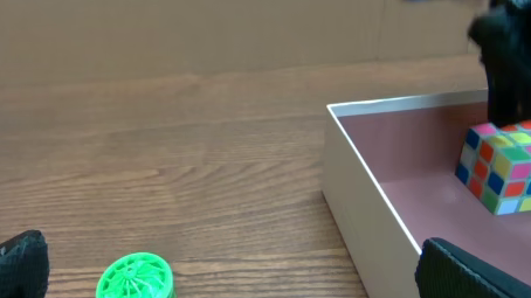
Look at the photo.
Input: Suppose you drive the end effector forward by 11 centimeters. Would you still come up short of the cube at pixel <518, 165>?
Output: yes
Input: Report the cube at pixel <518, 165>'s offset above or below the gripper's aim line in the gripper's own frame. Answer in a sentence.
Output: Move 8.7 centimeters down.
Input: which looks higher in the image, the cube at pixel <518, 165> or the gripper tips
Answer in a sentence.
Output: In the image, the cube at pixel <518, 165> appears higher than the gripper tips.
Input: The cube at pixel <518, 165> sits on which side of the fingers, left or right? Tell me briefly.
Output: Looks like right.
